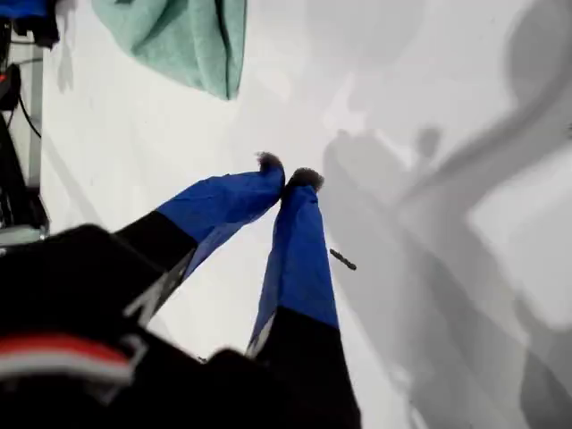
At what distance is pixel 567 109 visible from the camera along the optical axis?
12.7 cm

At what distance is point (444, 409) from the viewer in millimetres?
164

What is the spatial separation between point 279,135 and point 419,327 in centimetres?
10.5

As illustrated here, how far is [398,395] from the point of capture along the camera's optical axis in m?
0.177

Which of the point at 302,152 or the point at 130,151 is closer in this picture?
the point at 302,152

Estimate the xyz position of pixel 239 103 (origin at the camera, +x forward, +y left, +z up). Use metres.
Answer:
(0.230, 0.023, 0.059)

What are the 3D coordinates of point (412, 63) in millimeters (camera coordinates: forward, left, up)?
(158, -46, 54)

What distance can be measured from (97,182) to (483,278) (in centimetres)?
33.6

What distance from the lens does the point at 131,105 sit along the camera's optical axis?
0.317 meters

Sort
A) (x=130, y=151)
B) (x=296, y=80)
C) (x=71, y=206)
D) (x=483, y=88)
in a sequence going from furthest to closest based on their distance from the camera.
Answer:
(x=71, y=206) → (x=130, y=151) → (x=296, y=80) → (x=483, y=88)

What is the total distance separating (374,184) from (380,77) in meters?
0.041

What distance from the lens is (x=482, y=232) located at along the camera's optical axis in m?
0.147

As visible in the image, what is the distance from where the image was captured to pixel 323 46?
0.185 meters

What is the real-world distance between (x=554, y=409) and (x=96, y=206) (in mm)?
365

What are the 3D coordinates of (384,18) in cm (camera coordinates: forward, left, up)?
(16.4, -3.8, 7.3)

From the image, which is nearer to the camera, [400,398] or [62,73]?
[400,398]

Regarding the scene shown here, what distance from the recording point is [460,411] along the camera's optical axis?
15.9cm

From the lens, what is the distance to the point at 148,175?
1.017 feet

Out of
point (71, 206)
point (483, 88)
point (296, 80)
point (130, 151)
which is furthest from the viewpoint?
point (71, 206)

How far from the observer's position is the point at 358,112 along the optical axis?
0.577ft

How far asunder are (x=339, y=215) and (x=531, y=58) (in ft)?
0.291

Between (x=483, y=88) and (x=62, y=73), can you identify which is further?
(x=62, y=73)

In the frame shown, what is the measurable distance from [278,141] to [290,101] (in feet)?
0.066
